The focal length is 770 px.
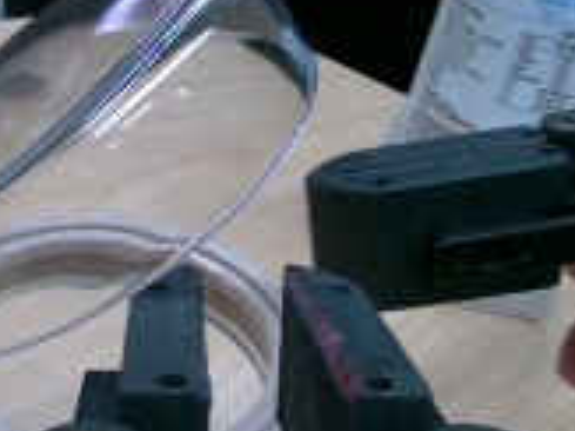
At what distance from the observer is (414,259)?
0.127 metres

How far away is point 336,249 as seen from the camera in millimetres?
129

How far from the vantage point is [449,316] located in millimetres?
340

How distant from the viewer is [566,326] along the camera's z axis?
354 mm

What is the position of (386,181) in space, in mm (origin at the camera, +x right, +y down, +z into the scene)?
(15, -5, 127)

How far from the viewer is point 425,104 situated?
0.329 m

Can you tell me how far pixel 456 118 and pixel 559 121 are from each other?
0.576 ft

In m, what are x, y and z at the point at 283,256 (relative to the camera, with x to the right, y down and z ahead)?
(-0.003, 0.019, 0.350)

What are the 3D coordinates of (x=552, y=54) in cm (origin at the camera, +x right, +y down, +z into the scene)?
(9.2, -5.6, 29.5)

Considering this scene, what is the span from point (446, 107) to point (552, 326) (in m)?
0.110

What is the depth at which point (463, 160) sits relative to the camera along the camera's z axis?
13.2 cm

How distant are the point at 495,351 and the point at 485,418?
4.5 cm

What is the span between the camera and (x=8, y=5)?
174.2cm

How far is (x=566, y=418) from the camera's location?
11.74 inches

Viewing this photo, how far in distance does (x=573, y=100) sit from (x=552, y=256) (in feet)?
0.619

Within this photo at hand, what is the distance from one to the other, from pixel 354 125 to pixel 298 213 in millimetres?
133

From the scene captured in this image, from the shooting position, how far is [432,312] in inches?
13.32
